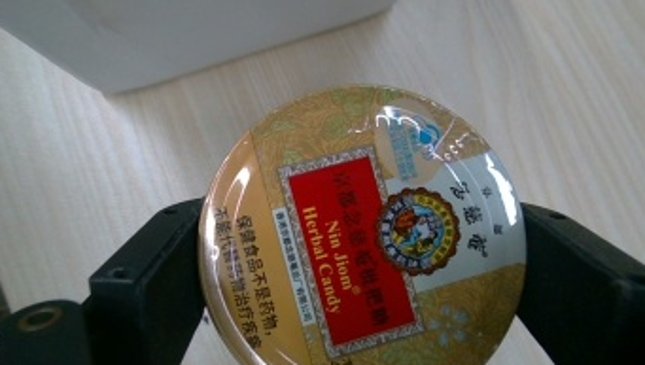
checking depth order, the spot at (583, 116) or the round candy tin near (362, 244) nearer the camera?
the round candy tin near (362, 244)

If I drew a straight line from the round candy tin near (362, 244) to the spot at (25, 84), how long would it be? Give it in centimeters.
19.8 cm

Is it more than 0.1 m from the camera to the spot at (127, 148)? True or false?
true

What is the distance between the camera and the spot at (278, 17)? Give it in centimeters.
17.6 cm

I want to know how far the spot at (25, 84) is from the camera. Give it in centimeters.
19.5 cm

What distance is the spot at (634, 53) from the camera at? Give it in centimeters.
22.9 cm

